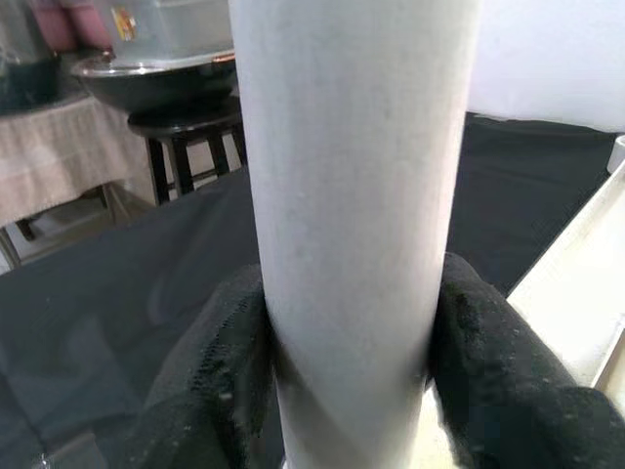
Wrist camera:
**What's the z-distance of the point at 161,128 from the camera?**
84.2 cm

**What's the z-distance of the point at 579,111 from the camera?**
51.5 cm

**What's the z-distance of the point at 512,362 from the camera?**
5.9 cm

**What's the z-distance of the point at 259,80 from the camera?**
5.6 cm

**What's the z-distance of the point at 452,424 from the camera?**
6.8 cm

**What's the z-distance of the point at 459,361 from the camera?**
6.5 cm

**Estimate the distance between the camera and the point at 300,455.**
8.7 cm

